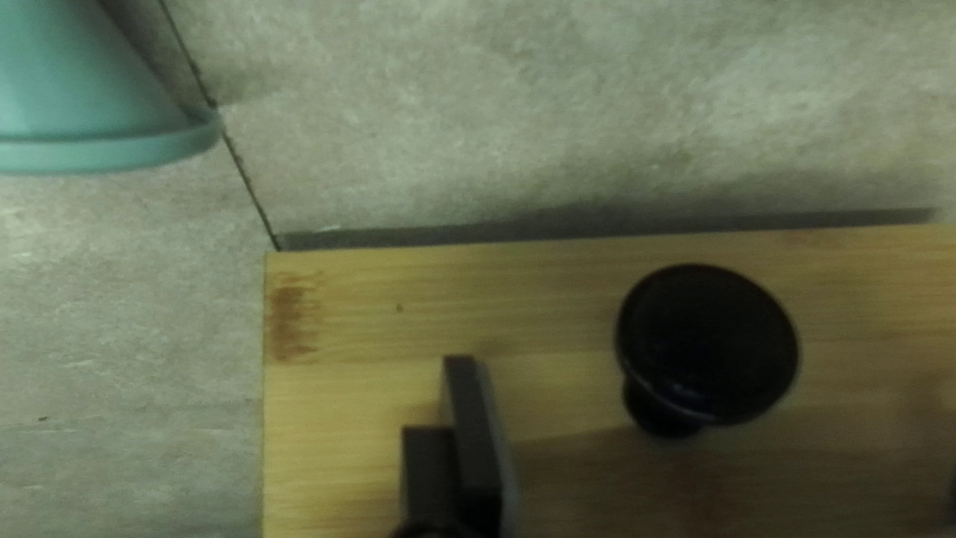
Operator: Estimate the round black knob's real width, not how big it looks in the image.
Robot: 3.2 centimetres
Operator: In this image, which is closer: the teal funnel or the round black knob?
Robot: The teal funnel
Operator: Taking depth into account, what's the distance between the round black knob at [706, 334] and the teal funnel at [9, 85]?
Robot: 12.0 centimetres
